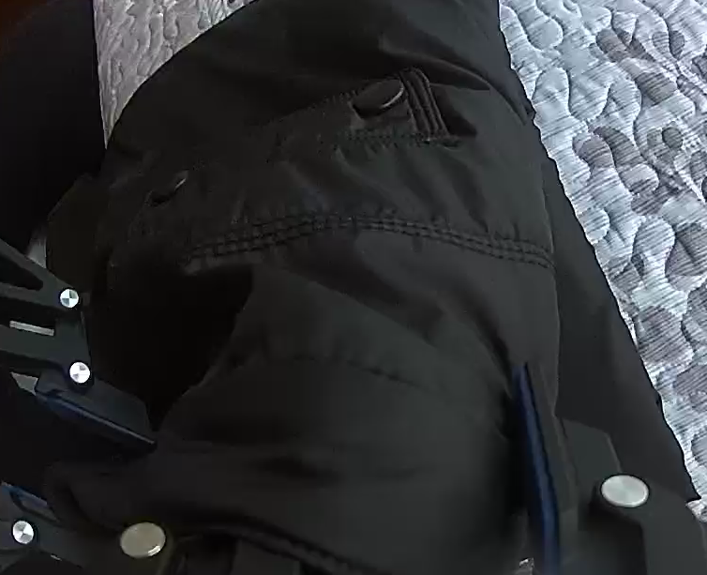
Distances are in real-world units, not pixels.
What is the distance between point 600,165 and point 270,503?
0.794 ft

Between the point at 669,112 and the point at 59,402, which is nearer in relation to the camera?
the point at 59,402

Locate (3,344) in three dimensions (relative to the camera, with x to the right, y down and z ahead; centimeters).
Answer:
(-12.3, 2.2, 17.2)

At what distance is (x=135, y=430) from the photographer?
177 mm

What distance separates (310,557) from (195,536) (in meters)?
0.02

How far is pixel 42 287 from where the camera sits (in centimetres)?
18.9

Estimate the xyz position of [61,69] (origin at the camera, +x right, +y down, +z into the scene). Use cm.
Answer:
(-30.5, -20.6, 49.7)

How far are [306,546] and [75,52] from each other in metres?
0.57

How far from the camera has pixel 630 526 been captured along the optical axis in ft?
0.23

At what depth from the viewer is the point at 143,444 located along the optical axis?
178 mm

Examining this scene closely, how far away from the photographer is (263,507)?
8.3 centimetres

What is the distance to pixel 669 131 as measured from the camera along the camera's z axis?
0.807 feet

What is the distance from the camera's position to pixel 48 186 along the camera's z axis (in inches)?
20.07

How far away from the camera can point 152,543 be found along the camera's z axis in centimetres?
7.5

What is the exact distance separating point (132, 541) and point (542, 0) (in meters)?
0.33

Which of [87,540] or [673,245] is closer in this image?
[87,540]

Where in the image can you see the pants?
(355, 241)

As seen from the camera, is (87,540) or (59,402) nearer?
(87,540)
